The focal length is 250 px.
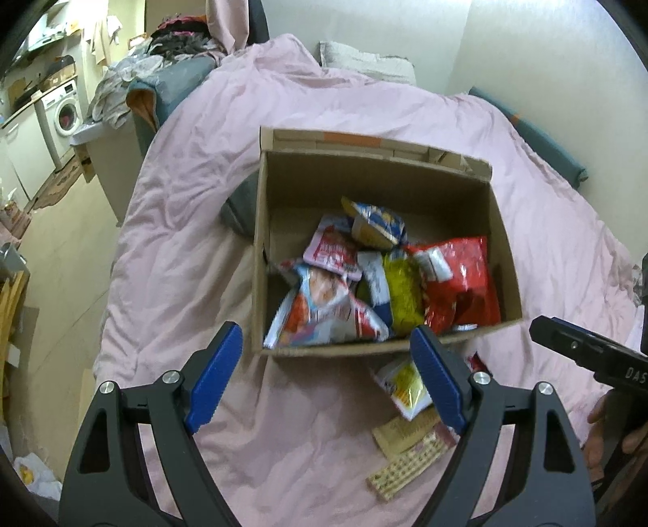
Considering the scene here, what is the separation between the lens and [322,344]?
21.9 centimetres

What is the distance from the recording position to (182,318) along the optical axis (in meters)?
0.241

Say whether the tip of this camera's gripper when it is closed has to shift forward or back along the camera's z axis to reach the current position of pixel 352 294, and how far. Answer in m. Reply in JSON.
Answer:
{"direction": "forward", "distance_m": 0.109}

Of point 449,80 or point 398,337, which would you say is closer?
point 398,337

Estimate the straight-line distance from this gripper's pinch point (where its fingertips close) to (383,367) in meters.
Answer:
0.124

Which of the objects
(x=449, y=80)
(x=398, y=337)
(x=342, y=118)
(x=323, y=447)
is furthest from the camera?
(x=449, y=80)

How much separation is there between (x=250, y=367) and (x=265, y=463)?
0.325 ft

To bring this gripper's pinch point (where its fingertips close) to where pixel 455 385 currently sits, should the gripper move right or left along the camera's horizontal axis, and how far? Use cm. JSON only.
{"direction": "right", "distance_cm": 4.3}

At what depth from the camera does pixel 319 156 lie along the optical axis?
229 millimetres

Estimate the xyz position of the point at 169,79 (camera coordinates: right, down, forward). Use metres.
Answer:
(-0.297, -0.344, 0.311)

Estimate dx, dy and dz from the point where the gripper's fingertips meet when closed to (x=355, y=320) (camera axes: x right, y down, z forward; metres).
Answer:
(0.026, 0.019, 0.085)

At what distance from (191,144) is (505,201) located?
68.9 centimetres

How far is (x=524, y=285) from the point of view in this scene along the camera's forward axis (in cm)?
34.2

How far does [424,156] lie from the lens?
1.348 feet

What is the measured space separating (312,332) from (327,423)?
9.4cm

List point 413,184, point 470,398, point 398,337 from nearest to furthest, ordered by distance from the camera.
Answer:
point 470,398 < point 398,337 < point 413,184

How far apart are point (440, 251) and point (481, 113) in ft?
3.582

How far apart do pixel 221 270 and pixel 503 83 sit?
1.702m

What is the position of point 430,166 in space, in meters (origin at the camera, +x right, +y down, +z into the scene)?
(0.116, -0.103, 0.246)

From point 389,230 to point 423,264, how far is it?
0.183 ft

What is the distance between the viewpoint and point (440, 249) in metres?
0.229

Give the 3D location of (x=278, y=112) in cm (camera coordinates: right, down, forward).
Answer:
(-12.3, -38.7, 56.5)

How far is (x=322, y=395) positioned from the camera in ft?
0.721

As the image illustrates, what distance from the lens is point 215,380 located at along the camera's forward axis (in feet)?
0.256

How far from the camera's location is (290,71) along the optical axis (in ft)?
2.369

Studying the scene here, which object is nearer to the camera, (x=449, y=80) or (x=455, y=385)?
(x=455, y=385)

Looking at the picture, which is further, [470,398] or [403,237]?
[403,237]
